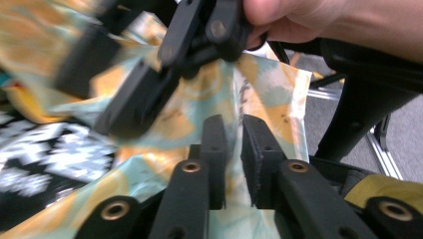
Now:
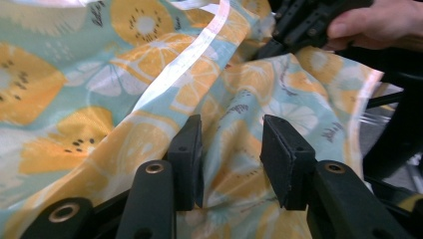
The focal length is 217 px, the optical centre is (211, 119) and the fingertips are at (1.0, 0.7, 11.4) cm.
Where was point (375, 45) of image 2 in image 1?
[301, 35]
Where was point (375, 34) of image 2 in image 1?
[302, 17]
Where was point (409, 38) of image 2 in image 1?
[341, 22]
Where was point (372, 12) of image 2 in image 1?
out of view
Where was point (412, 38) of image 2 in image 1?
[344, 22]
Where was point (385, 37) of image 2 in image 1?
[315, 21]
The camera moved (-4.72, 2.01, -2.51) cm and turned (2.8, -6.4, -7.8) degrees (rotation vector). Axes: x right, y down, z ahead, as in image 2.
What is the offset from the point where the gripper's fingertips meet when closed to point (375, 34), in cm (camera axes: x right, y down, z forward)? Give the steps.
Match in image 1: (302, 17)
Lens distortion: small
Corrected for the turn = (302, 17) rotated by (-2.8, 6.4, 7.8) degrees = (343, 39)
Parallax in x = 343 - 375 = -32 px
Pixels from centre = 343 - 211 = 132 px
Depth = (focal length * move right - pixels from centre * move ahead) / parallax = (217 * (-4.72) - 132 * (-2.51)) / (-32) = (-1024.24 - (-331.32)) / (-32) = -692.92 / (-32) = 21.7 cm
Right of the camera ~ 16.6 cm
Down from the camera ~ -8.7 cm
From the fingertips = (right, down, depth) - fingertips = (16.6, -8.7, 21.7) - (1.0, 0.7, 11.4) = (15.6, -9.4, 10.3) cm
Between the fingers? no
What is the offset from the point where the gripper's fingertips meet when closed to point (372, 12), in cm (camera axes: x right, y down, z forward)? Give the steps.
Match in image 1: out of view, so can't triangulate
Depth by eye ~ 20.1 cm
Right of the camera ~ 15.1 cm
Down from the camera ~ -10.1 cm
From the fingertips = (right, down, depth) - fingertips = (15.1, -10.1, 20.1) - (1.0, 0.7, 11.4) = (14.1, -10.8, 8.7) cm
Between the fingers? no
